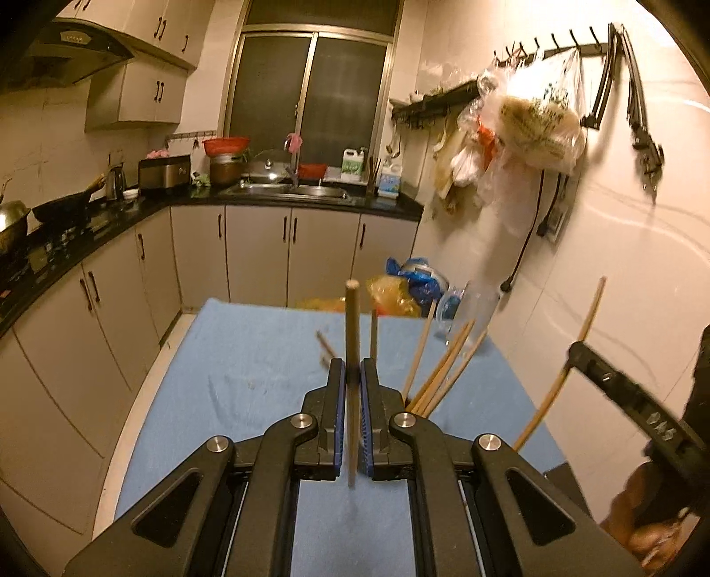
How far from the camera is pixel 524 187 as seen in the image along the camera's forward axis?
0.593 m

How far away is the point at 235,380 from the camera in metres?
0.413

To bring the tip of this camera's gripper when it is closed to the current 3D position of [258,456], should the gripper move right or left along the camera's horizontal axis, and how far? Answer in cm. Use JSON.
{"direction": "left", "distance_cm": 2.6}

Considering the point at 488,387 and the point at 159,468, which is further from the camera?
the point at 488,387

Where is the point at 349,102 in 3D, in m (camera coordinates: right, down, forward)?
(-0.022, -1.397, 1.613)

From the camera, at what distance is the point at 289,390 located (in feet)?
1.382

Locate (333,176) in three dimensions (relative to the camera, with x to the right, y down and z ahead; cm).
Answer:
(-14.2, -86.5, 185.2)

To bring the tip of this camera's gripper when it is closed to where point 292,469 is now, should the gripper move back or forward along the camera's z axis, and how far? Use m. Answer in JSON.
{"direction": "back", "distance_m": 0.066}

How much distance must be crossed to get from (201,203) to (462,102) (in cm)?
139.1

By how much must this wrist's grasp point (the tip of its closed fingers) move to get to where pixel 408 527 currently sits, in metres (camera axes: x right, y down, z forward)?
(0.069, 0.257, 0.115)

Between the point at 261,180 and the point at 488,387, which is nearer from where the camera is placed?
the point at 488,387

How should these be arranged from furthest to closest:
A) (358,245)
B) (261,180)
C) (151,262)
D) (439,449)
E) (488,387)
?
(261,180) → (358,245) → (151,262) → (488,387) → (439,449)

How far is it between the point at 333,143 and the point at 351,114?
0.862 ft

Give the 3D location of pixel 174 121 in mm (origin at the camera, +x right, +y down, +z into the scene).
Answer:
(-1244, -1211, 1302)

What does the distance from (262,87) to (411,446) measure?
7.088 ft

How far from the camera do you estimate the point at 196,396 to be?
364 millimetres

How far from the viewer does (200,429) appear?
12.47 inches

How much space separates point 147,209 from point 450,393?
4.771 feet

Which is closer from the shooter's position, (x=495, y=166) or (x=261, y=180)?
(x=495, y=166)

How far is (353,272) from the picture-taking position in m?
1.592

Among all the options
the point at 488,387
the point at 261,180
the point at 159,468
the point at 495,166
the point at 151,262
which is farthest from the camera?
the point at 261,180

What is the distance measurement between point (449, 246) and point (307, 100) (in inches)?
57.20

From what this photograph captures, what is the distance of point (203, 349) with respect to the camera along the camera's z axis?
0.454 metres

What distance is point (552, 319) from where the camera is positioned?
560 mm

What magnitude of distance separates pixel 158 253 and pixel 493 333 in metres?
1.590

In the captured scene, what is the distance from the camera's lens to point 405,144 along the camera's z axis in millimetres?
1643

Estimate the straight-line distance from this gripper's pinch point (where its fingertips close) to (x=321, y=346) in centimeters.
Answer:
40.8
